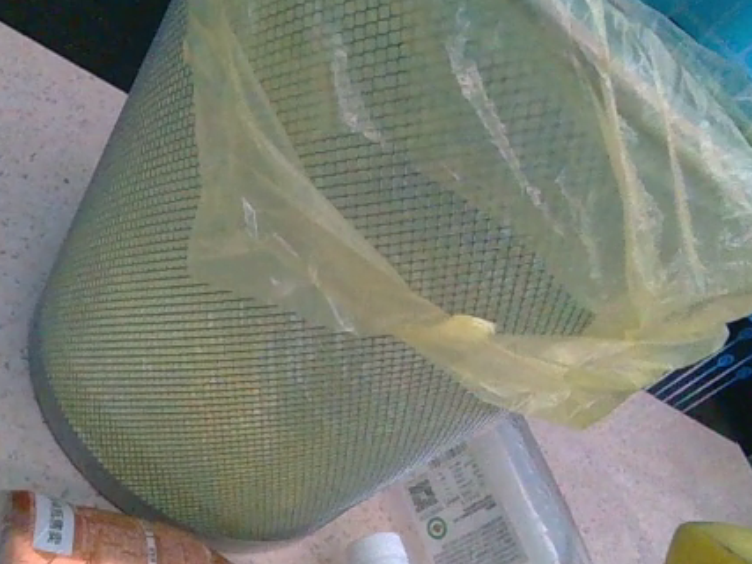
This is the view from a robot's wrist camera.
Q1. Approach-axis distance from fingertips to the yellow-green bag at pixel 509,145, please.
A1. About 0.096 meters

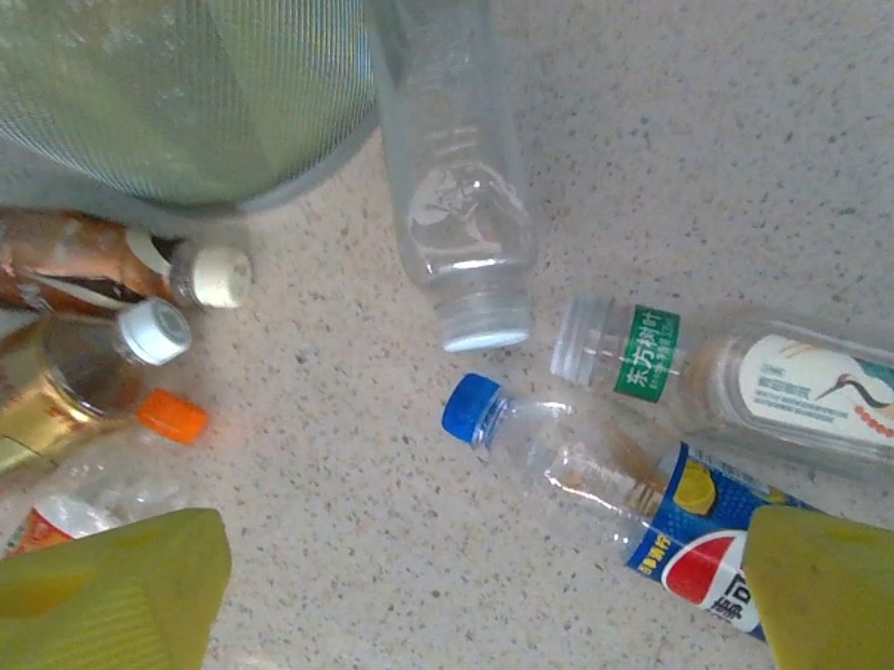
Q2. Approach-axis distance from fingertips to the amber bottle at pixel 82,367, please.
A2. About 0.162 meters

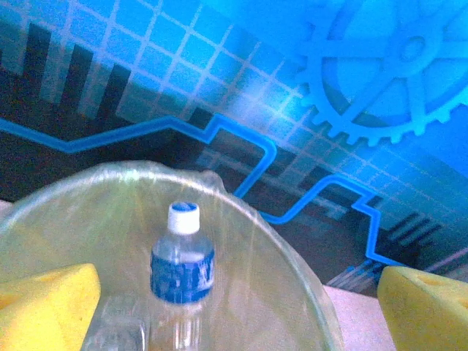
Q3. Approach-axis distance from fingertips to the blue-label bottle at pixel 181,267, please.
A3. About 0.124 meters

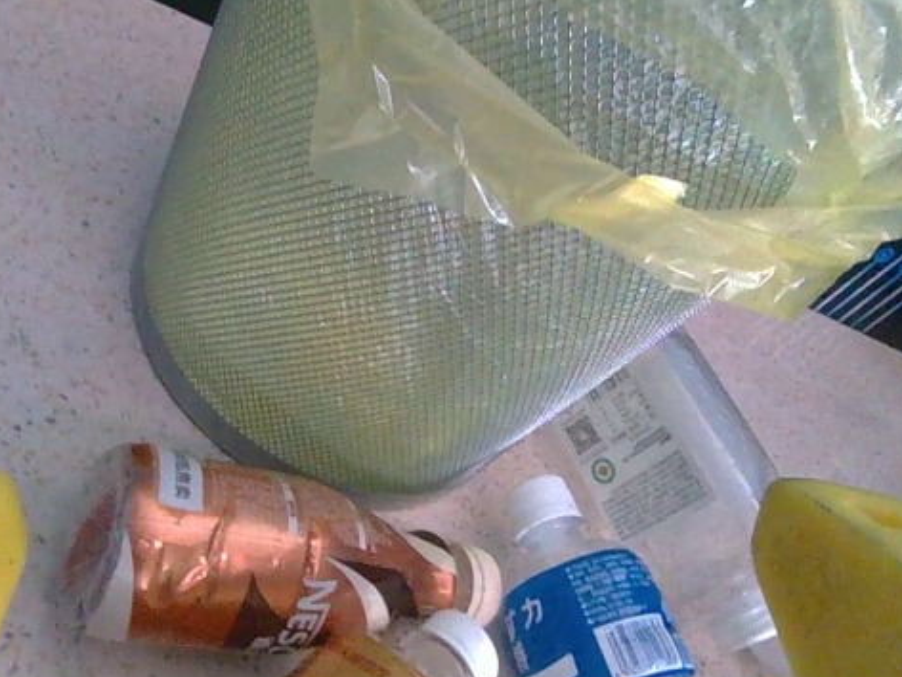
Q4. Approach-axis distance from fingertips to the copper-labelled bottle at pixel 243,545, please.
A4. About 0.089 meters

